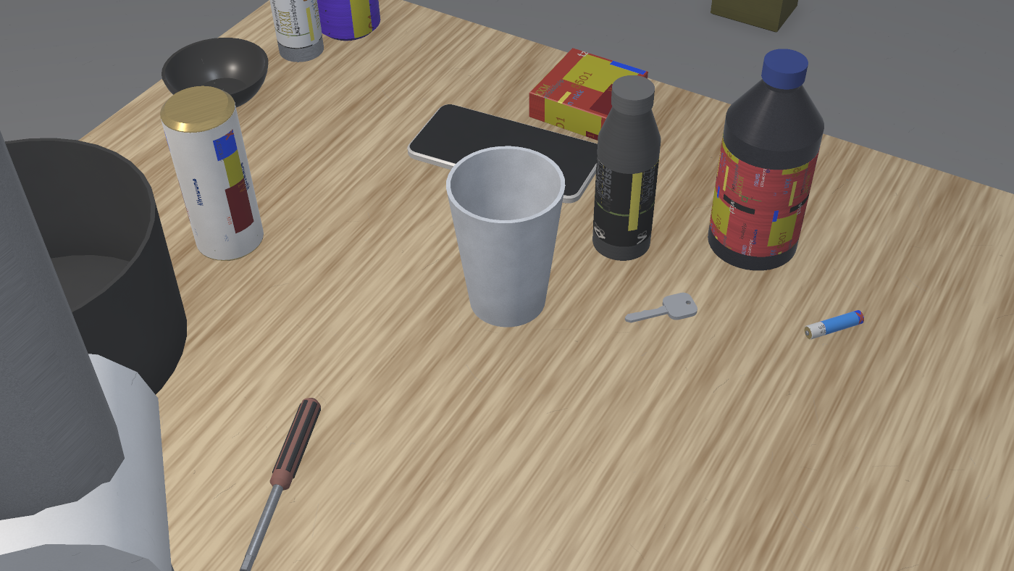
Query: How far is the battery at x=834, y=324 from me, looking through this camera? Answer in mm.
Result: 830
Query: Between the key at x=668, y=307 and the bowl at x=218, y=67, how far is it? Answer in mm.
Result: 496
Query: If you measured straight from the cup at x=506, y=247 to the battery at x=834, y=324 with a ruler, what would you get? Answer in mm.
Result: 250
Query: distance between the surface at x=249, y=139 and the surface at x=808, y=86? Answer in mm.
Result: 1808
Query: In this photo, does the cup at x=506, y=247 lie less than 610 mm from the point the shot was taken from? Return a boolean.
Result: False
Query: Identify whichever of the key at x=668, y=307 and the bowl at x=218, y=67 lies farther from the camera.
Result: bowl
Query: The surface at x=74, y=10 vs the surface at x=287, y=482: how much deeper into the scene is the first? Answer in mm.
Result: 2069
